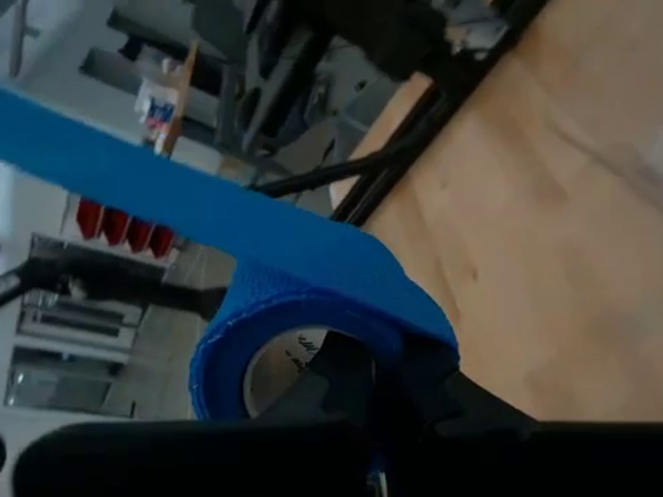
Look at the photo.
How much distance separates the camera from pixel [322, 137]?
291.1 cm.
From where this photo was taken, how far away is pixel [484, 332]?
48.4 cm.
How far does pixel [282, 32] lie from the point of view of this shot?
101.5 cm.
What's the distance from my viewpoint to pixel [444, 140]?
64.5 cm.
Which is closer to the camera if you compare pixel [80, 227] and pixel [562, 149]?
Pixel [562, 149].
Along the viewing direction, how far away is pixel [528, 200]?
48.4 cm.
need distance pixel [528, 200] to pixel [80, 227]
571.5 cm.
